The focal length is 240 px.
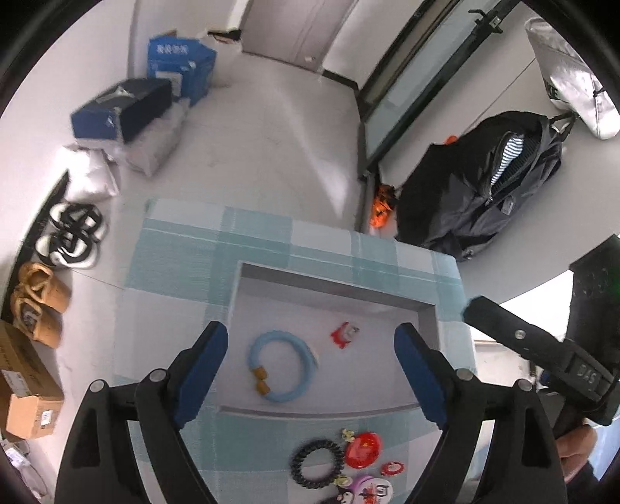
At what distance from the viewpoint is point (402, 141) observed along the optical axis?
0.85 m

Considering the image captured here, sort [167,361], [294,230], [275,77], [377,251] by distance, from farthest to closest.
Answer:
[275,77]
[377,251]
[294,230]
[167,361]

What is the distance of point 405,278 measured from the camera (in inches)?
11.27

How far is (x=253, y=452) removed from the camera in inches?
5.72

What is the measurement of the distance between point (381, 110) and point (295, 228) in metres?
1.21

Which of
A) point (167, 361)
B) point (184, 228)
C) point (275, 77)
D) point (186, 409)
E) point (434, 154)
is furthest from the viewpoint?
point (275, 77)

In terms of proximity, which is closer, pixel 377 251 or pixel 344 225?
pixel 377 251

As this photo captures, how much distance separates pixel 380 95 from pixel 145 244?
4.837 feet

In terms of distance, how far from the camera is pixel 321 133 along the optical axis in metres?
1.14

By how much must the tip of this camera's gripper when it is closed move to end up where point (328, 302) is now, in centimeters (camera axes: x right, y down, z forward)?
(1.6, -0.2, 7.2)

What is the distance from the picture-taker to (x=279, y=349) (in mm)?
191

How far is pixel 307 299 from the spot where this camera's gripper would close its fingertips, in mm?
70

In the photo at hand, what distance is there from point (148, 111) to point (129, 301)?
2.582 feet

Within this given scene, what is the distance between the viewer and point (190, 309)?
0.18 metres

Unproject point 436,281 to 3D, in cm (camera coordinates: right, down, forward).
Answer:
(18.3, 2.5, 30.9)

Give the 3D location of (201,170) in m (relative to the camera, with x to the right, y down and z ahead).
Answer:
(-0.388, -0.336, 0.751)

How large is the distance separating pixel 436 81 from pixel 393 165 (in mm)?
410

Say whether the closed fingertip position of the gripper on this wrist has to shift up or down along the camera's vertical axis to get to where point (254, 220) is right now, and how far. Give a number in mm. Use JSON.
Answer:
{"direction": "up", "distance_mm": 80}

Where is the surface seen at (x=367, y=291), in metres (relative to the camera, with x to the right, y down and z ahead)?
(0.045, 0.021, 0.181)

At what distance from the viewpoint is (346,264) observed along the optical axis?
0.26 m

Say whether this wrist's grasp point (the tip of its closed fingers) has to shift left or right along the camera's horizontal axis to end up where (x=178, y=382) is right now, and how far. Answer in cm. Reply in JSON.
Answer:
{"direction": "left", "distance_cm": 4.4}

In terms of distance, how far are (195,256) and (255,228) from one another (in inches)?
2.63

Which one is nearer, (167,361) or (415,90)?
(167,361)

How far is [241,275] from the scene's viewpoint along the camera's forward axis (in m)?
0.16

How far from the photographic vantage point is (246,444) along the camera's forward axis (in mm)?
146

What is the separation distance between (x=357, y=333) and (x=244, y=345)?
108 millimetres
